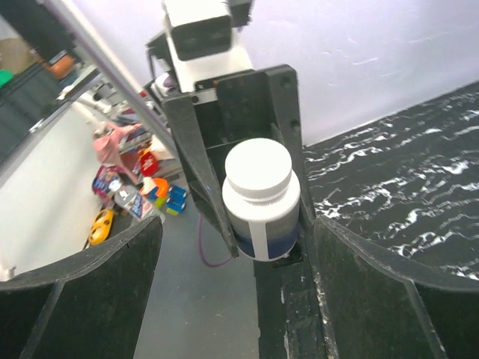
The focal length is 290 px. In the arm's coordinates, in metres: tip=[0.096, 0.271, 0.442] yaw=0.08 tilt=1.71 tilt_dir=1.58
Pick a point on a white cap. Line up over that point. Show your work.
White cap: pixel (258, 164)
Where the gripper would land: below the image
Offset right in the image: about 0.015 m
Offset up in the image: about 0.036 m
Image right, in the arm's axes = (cos(yaw), sin(yaw)) = (cos(0.08), sin(0.08)) = (0.997, 0.080)
Image up, in the arm's axes = (-sin(yaw), cos(yaw)) = (-0.080, 0.997)
Move = offset right * image right + offset up * image up = 0.015 * (0.997, 0.080) + 0.036 * (-0.080, 0.997) = (0.012, 0.037) m
Target = tip + move = (0.096, 0.271) + (0.012, 0.037) = (0.108, 0.308) m
Distance to move = sqrt(0.012^2 + 0.037^2) = 0.039 m
Lined up before moving (within 0.02 m)? 0.039 >= 0.02, so no
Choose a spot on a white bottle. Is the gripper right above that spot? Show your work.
White bottle: pixel (262, 191)
Where the gripper would land: below the image
Offset right in the image: about 0.014 m
Offset up in the image: about 0.018 m
Image right, in the arm's axes = (cos(yaw), sin(yaw)) = (cos(0.08), sin(0.08)) = (0.997, 0.080)
Image up, in the arm's axes = (-sin(yaw), cos(yaw)) = (-0.080, 0.997)
Move = offset right * image right + offset up * image up = 0.014 * (0.997, 0.080) + 0.018 * (-0.080, 0.997) = (0.013, 0.019) m
Target = tip + move = (0.096, 0.271) + (0.013, 0.019) = (0.109, 0.290) m
Distance to move = sqrt(0.013^2 + 0.019^2) = 0.023 m
Lined up (within 0.02 m)? 0.023 >= 0.02, so no
